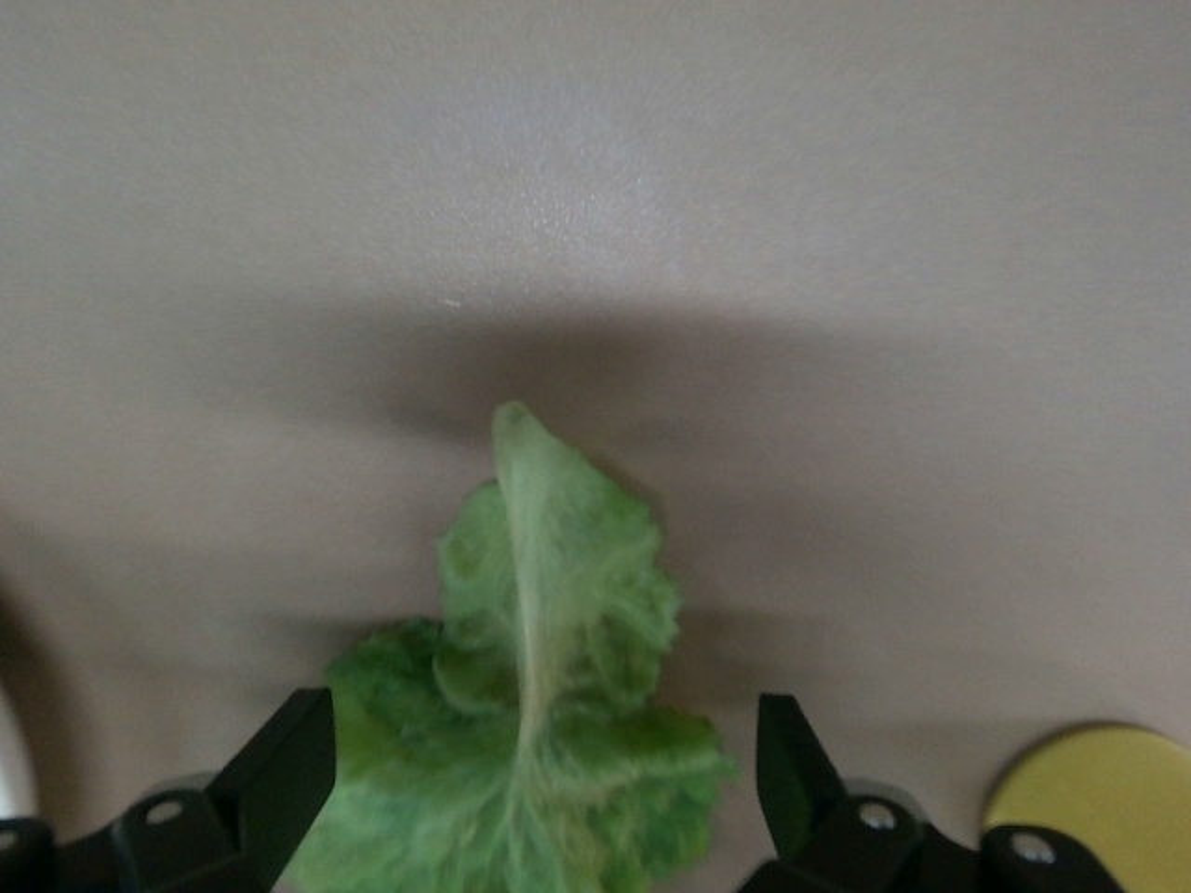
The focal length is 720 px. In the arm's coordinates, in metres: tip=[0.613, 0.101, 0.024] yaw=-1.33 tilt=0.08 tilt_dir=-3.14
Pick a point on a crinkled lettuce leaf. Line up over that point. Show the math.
Crinkled lettuce leaf: at (529, 706)
Spot straight below the gripper: (555, 689)
Error right in the image ≈ -0.006 m
Error up in the image ≈ -0.005 m
Image right, in the arm's axes = (cos(yaw), sin(yaw)) = (cos(-1.33), sin(-1.33)) = (0.238, -0.971)
Image up, in the arm's axes = (-sin(yaw), cos(yaw)) = (0.971, 0.238)
Move = error right × image right + error up × image up = -0.006 × (0.238, -0.971) + (-0.005) × (0.971, 0.238) = (-0.006, 0.005) m
Goal = tip + move = (0.613, 0.101) + (-0.006, 0.005) = (0.607, 0.106) m
Distance to move = √((-0.006)² + 0.005²) = 0.008 m
Lined up before the move (within 0.02 m)? 0.008 < 0.02, so yes
